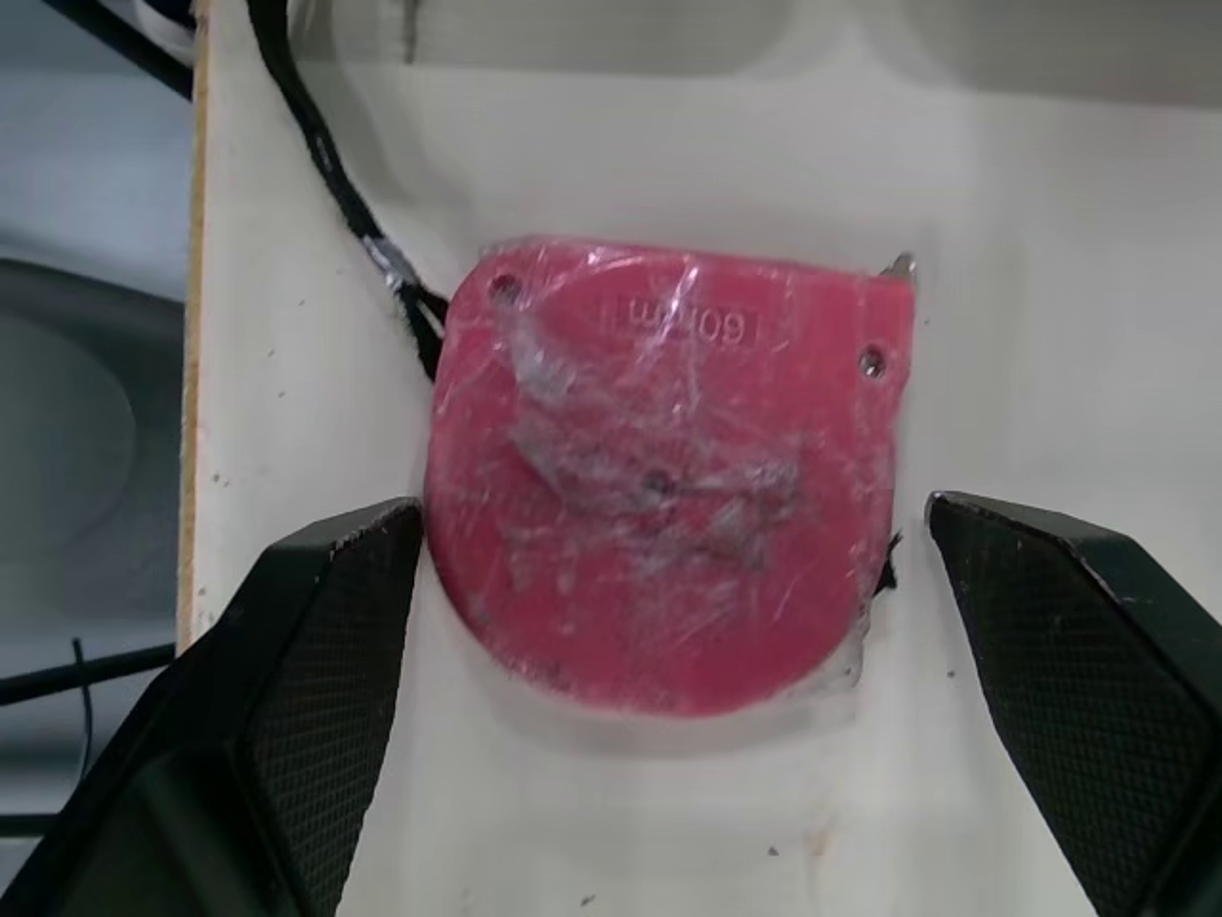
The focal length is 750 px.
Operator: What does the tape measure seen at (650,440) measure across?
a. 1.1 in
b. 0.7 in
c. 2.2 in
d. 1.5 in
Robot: c
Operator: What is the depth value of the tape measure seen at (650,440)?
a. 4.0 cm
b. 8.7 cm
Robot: b
